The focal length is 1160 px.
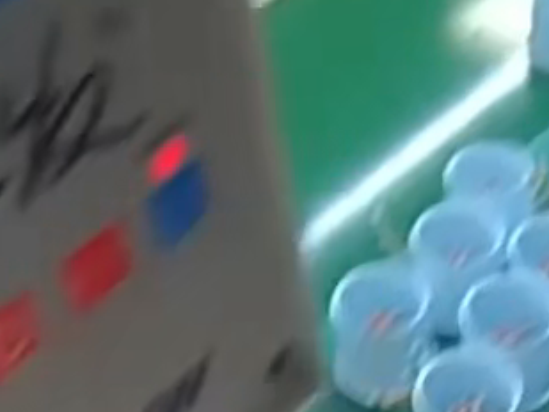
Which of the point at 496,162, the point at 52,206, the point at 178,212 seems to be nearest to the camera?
the point at 52,206

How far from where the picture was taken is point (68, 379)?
0.197 meters

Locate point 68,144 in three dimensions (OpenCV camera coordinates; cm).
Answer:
(-3.1, -0.9, 17.7)

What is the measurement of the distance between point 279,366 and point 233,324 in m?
0.022

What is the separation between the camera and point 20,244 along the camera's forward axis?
177 millimetres

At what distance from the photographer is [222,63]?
0.192m

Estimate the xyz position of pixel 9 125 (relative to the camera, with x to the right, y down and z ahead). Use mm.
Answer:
(-37, -11, 167)

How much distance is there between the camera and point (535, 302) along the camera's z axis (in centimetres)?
61.3

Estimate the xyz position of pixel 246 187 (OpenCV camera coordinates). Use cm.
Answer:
(-0.5, -0.3, 21.2)

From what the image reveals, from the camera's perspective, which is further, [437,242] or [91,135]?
[437,242]

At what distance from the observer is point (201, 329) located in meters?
0.219

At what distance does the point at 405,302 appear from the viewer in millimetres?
646

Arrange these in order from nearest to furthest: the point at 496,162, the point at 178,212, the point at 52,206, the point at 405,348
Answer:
the point at 52,206 < the point at 178,212 < the point at 405,348 < the point at 496,162

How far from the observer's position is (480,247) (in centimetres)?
66.2

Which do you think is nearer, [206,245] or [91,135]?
[91,135]

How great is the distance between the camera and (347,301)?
645 millimetres

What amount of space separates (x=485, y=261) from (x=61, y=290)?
495 millimetres

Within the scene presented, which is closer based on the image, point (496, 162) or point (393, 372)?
point (393, 372)

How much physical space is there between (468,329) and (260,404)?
1.286 ft

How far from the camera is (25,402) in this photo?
7.55 inches

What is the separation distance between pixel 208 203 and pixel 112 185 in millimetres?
23
